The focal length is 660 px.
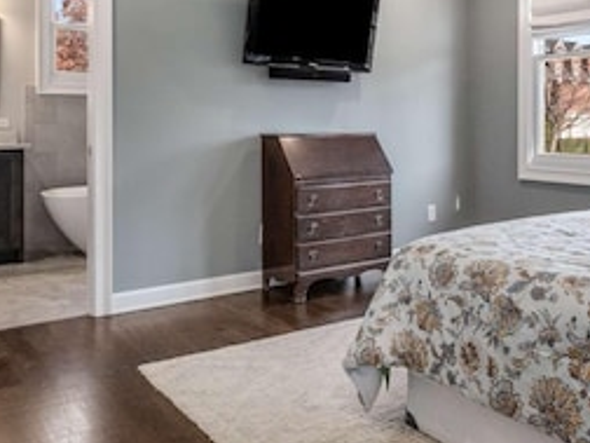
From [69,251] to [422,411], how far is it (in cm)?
408

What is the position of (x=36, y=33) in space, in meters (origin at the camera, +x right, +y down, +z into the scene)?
(-2.14, -1.59, 5.59)

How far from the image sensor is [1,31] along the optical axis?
5.58 metres

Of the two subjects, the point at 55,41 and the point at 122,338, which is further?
the point at 55,41

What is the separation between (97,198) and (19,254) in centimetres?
185

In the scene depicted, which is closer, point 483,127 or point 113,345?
point 113,345

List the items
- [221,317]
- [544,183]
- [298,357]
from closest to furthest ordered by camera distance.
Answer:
[298,357]
[221,317]
[544,183]

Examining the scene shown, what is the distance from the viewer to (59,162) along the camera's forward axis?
18.9 ft

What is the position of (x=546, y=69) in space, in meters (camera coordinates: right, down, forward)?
(2.01, -1.21, 4.95)

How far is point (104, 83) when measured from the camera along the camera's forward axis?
387cm

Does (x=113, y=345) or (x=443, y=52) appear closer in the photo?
(x=113, y=345)

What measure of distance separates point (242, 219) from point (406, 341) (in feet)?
7.58

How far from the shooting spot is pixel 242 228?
14.7 feet

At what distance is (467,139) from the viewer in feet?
18.3

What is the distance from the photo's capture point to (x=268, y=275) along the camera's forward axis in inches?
175

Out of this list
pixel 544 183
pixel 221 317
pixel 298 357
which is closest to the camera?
pixel 298 357

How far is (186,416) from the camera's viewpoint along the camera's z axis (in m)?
2.72

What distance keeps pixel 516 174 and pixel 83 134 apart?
3.68 metres

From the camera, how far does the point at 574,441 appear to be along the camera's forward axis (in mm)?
1780

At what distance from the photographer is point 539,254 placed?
208 centimetres

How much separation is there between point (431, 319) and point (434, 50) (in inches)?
140

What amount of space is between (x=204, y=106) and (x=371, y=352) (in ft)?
7.64

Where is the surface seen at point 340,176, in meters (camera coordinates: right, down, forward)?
(0.31, -0.31, 4.34)
